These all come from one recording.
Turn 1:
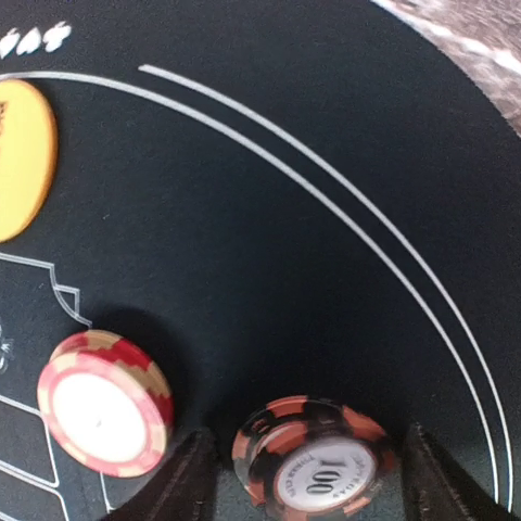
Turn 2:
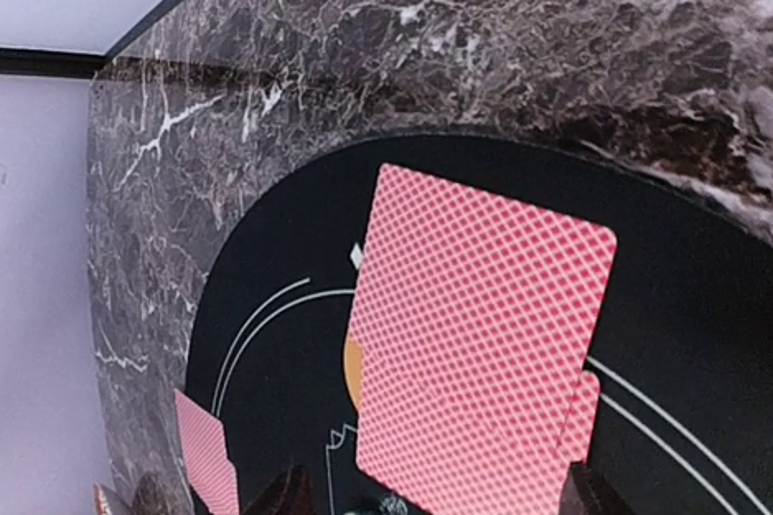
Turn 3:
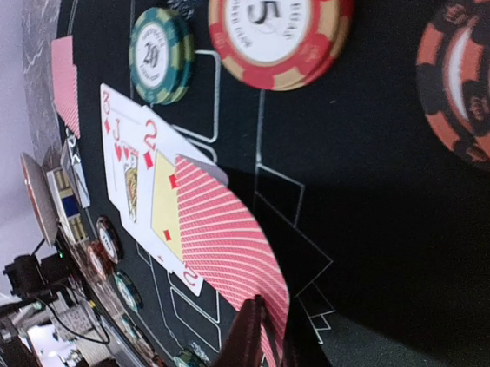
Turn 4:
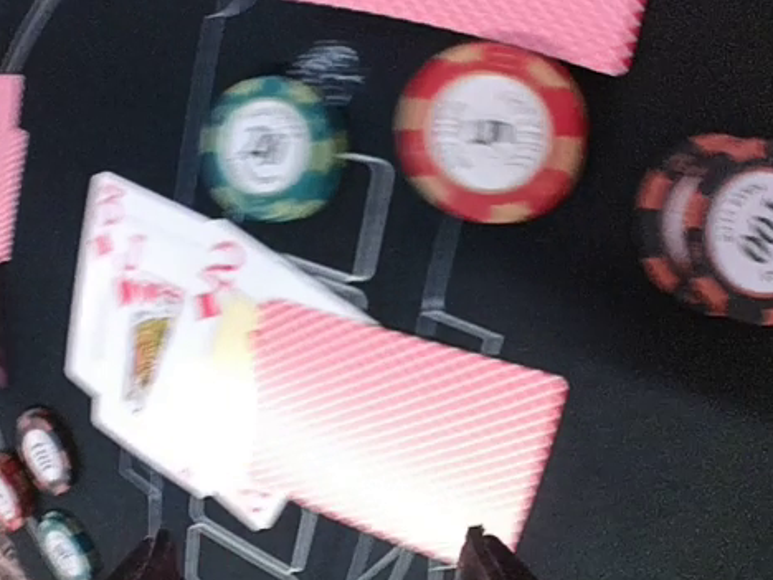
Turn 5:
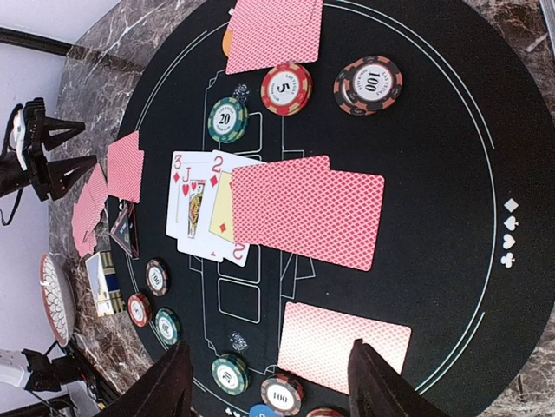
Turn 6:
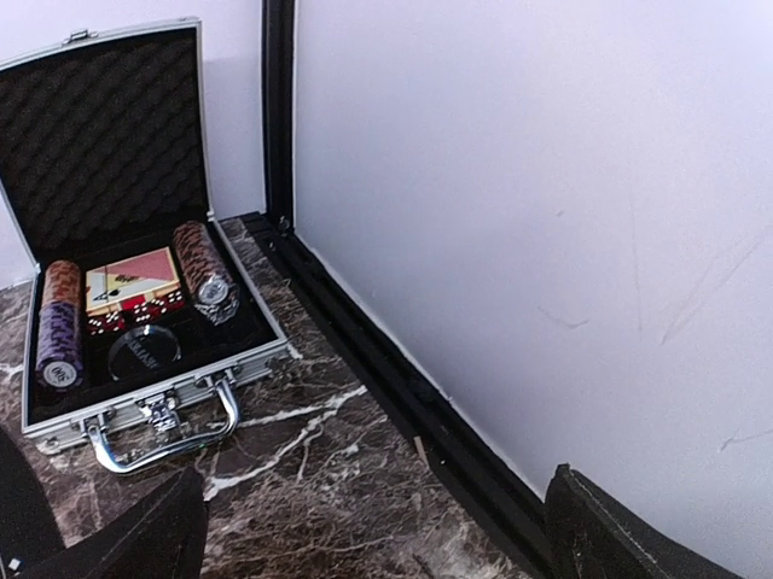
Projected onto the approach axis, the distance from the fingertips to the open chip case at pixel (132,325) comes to 7.9 in.
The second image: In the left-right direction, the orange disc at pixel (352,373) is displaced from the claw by 1.2 in to the left.
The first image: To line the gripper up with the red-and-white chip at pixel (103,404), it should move 2.1 in to the left and 0.8 in up.
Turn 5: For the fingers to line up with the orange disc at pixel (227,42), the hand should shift 1.6 in to the left.
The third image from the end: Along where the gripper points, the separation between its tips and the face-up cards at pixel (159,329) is 4.1 in.
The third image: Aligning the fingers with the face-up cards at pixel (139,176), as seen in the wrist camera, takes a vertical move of 0.5 in up.
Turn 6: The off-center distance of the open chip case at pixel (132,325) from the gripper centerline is 8.1 in to the left.
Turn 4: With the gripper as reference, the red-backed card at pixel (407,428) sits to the right.
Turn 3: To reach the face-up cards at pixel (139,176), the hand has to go left.
